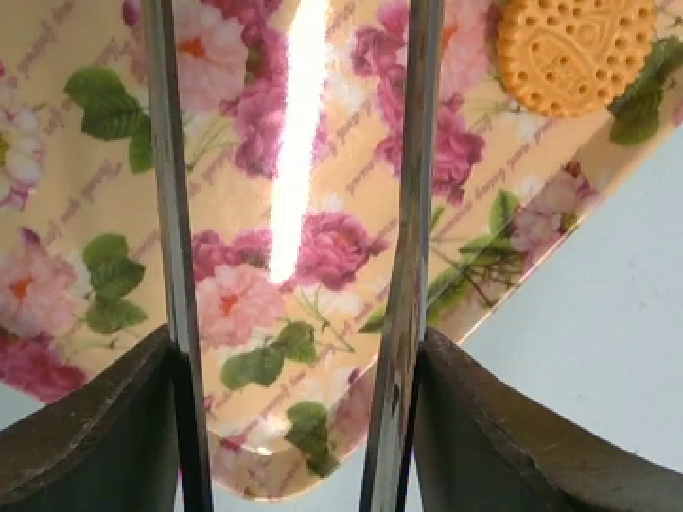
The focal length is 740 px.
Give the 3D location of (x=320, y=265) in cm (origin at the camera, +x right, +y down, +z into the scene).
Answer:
(-0.7, 0.3, 24.5)

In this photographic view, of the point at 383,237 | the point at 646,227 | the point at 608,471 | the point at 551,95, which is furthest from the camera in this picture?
the point at 646,227

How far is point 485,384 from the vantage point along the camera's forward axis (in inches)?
4.27

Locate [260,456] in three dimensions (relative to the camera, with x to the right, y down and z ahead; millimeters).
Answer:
(-31, 75, 277)

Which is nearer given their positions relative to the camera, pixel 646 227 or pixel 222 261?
pixel 222 261

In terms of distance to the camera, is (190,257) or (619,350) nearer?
(190,257)

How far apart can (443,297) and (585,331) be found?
6.5 centimetres

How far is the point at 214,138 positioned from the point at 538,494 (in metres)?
0.167

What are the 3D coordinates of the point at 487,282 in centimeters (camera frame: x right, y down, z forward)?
(4.9, 0.9, 25.5)

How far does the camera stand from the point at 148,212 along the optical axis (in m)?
0.222

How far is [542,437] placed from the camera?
3.50 inches

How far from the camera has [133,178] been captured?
21.6 cm

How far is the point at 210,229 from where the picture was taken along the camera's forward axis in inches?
9.04

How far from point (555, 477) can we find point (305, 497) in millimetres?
238

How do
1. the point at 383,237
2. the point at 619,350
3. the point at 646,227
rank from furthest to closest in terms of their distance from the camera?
the point at 619,350 → the point at 646,227 → the point at 383,237

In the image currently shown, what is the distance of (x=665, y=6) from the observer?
0.230 metres

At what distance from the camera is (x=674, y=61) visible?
237 mm

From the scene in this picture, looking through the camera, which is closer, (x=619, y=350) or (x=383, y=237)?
(x=383, y=237)

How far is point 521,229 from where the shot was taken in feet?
0.827

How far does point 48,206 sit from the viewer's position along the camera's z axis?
0.705 feet

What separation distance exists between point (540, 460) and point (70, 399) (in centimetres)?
6.2

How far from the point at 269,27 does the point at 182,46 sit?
25 mm

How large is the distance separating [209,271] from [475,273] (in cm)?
9.1
